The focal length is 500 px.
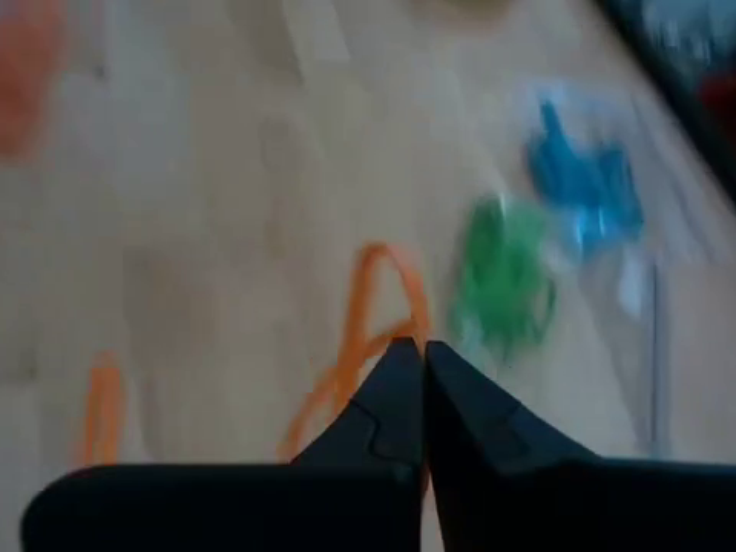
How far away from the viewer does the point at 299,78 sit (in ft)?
1.204

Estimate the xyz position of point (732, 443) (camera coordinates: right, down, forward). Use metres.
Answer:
(0.228, 0.105, 0.308)

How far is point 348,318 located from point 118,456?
0.437 ft

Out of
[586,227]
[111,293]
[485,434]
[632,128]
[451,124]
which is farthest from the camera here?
[632,128]

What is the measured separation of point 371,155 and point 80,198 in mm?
185

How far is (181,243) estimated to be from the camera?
28.2cm

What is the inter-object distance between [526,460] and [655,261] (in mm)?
368

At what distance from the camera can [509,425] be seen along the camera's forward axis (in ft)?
0.219

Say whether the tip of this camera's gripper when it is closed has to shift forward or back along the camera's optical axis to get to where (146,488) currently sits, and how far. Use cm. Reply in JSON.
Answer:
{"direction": "back", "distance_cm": 7.4}

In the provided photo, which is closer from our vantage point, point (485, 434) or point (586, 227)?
point (485, 434)

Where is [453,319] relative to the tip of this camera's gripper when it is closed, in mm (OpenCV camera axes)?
(41, 7, 189)

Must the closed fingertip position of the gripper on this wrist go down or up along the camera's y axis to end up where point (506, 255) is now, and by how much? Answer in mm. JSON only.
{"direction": "up", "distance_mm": 32}

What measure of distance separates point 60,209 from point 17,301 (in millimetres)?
58

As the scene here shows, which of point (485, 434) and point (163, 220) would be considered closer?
point (485, 434)

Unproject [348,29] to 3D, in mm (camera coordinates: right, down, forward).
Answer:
(-16, -203, 408)

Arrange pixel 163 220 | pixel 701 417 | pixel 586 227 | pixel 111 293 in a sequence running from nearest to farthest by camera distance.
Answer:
1. pixel 111 293
2. pixel 163 220
3. pixel 701 417
4. pixel 586 227

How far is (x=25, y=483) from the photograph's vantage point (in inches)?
8.33

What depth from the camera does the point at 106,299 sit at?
10.12 inches

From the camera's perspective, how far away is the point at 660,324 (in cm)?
33.9

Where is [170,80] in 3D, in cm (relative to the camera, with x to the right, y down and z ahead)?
(-13.5, -13.4, 33.7)

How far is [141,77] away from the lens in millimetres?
333

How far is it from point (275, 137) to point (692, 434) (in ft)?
1.075

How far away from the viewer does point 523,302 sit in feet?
0.993

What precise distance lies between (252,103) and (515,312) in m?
0.226

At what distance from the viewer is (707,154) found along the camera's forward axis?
44.0 cm

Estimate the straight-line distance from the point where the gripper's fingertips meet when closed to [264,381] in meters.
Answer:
0.165

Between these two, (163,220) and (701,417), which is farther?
(701,417)
